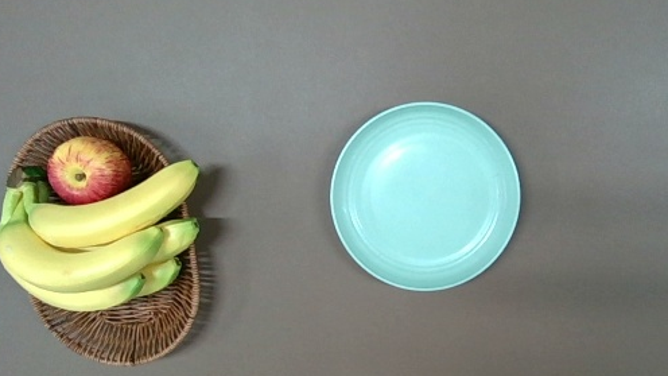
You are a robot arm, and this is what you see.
Q1. Measure the width of the pale mint plate seen at 426,186 from the image.
A1. Looks like 199 mm.

Q2. Please give distance of the brown wicker basket seen at 142,329 from the pale mint plate seen at 426,186.
A2. 374 mm or so.

